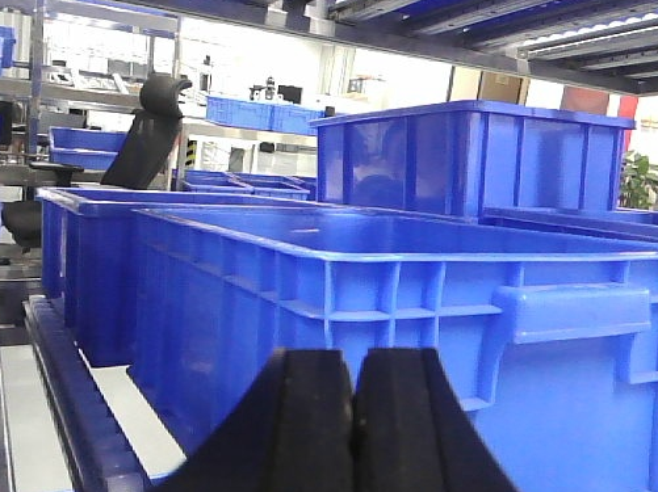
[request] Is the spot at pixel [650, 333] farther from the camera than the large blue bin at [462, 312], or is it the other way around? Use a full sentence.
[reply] Between the large blue bin at [462, 312] and the spot at pixel [650, 333], the one that lies farther from the camera is the spot at pixel [650, 333].
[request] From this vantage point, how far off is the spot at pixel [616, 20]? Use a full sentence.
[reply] Relative to the camera, the spot at pixel [616, 20] sits at a depth of 992 millimetres.
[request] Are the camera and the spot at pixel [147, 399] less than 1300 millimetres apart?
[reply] yes
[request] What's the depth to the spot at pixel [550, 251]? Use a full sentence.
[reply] In camera coordinates, the spot at pixel [550, 251] has a depth of 567 millimetres.
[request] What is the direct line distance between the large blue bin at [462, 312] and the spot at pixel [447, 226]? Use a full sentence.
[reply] The segment joining the large blue bin at [462, 312] and the spot at pixel [447, 226] has a length of 381 millimetres.
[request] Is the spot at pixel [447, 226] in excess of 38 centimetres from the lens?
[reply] yes
